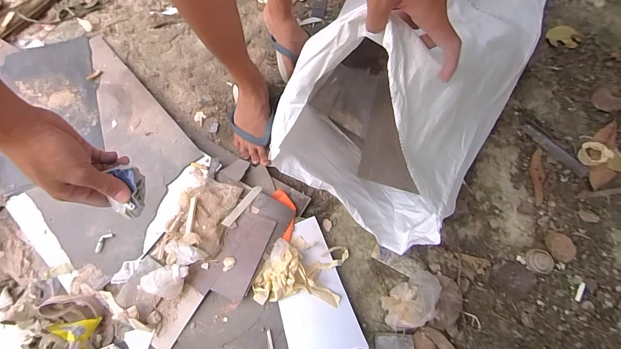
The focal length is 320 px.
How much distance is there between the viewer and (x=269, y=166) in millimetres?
718

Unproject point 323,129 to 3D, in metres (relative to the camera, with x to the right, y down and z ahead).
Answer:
(0.027, -0.094, 0.654)

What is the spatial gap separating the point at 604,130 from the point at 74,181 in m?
1.02

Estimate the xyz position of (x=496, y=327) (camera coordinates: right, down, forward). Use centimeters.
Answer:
(35.0, 28.8, 59.2)

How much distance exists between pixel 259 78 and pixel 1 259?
67.5 centimetres

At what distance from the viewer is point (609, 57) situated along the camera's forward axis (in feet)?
2.60

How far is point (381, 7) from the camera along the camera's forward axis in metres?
0.30

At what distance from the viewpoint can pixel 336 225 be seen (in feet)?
2.17

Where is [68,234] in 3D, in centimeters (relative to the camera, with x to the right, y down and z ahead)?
(-49.8, 12.4, 64.9)

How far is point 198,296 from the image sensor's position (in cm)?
59.9

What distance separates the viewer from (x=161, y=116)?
29.24 inches

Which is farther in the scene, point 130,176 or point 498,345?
point 498,345

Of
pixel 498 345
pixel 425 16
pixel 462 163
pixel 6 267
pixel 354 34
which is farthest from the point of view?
pixel 6 267

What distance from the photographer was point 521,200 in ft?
2.19

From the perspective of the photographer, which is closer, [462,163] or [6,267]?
[462,163]

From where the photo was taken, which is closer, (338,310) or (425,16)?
(425,16)

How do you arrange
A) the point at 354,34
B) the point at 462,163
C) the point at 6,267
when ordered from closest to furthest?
the point at 354,34, the point at 462,163, the point at 6,267

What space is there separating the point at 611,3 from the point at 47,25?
1.62 m

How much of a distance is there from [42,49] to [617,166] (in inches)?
56.02

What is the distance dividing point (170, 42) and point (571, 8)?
1119 millimetres

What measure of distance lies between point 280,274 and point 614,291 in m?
0.64

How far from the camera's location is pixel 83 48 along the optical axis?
85.4 centimetres

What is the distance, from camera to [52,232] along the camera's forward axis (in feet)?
2.15
